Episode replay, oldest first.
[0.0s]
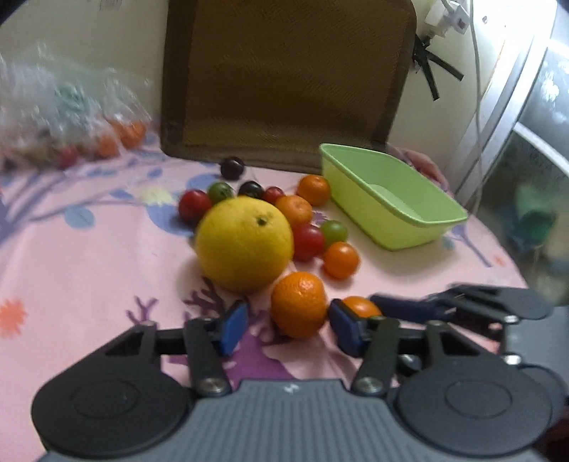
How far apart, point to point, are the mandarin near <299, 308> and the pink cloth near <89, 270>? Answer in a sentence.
The distance from the mandarin near <299, 308> to the pink cloth near <89, 270> is 151 millimetres.
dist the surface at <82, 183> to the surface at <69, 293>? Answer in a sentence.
Going straight from the surface at <82, 183> to the surface at <69, 293> covers 144 millimetres.
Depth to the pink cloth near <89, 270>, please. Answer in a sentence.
In this image, the depth of the pink cloth near <89, 270> is roughly 149 millimetres.
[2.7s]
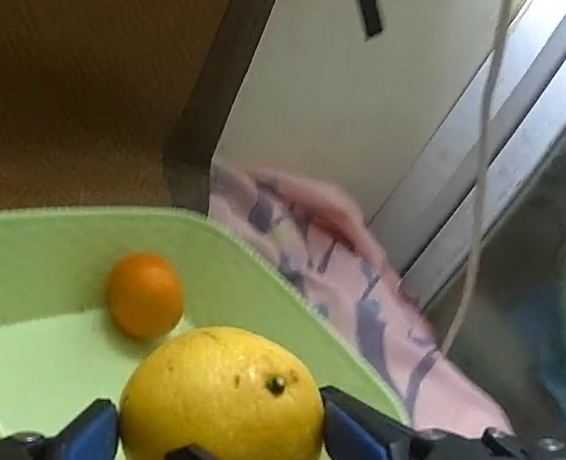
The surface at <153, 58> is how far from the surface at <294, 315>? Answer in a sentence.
A straight line from the surface at <294, 315> to the surface at <153, 58> would be 164 millimetres long.
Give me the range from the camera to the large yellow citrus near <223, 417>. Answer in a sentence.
The large yellow citrus near <223, 417> lies at roughly 124 millimetres from the camera.
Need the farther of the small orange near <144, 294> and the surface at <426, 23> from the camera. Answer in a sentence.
Comparing the surface at <426, 23> and the small orange near <144, 294>, the more distant object is the surface at <426, 23>.
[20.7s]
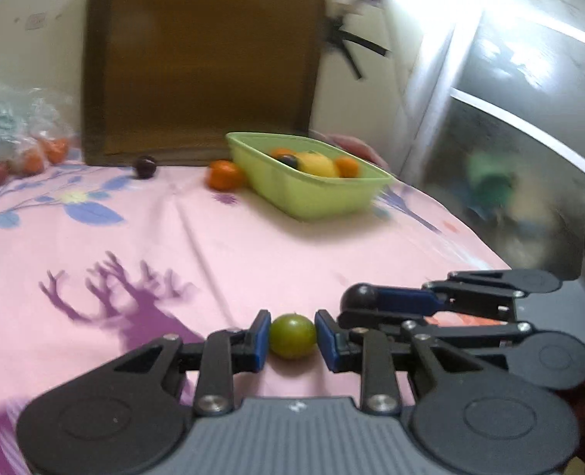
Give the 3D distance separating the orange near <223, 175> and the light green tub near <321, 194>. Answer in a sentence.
The direct distance between the orange near <223, 175> and the light green tub near <321, 194> works out to 112 millimetres.
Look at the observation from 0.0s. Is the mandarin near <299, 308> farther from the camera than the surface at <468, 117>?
no
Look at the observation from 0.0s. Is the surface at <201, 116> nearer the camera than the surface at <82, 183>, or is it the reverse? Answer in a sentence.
Between the surface at <201, 116> and the surface at <82, 183>, the lens is nearest to the surface at <82, 183>.
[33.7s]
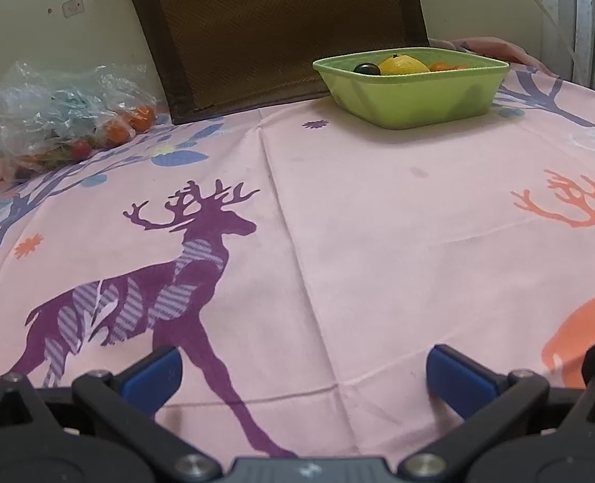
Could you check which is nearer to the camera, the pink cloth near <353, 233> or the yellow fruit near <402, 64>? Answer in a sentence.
Comparing the pink cloth near <353, 233> and the yellow fruit near <402, 64>, the smaller distance from the camera belongs to the pink cloth.
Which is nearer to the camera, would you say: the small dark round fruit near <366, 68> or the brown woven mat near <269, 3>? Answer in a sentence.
Depth-wise, of the small dark round fruit near <366, 68> and the brown woven mat near <269, 3>, the nearer is the small dark round fruit.
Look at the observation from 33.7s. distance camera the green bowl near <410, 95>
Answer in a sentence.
The camera is separated from the green bowl near <410, 95> by 311 millimetres.
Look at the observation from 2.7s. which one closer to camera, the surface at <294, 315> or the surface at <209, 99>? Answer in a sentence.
Between the surface at <209, 99> and the surface at <294, 315>, the nearer to the camera turns out to be the surface at <294, 315>.
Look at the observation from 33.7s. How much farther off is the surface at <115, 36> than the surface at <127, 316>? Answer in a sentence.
The distance from the camera to the surface at <115, 36> minus the distance to the surface at <127, 316> comes out to 268 millimetres.
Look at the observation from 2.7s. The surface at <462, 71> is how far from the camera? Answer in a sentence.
Measured from the camera, the surface at <462, 71> is 492 millimetres away.
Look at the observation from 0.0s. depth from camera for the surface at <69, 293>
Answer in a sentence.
As far as I can tell, the surface at <69, 293> is 130 millimetres from the camera.
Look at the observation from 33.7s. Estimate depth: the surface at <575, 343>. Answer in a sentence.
The distance from the camera to the surface at <575, 343> is 141 millimetres.
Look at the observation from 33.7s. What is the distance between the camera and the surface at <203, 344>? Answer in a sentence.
The range from the camera to the surface at <203, 344> is 174 millimetres.
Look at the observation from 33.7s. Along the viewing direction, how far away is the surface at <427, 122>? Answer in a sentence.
Relative to the camera, the surface at <427, 122> sits at a depth of 340 millimetres.
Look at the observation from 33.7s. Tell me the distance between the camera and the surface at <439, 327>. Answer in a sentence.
Relative to the camera, the surface at <439, 327> sits at a depth of 162 millimetres.
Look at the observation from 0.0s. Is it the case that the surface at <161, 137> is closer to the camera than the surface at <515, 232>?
yes
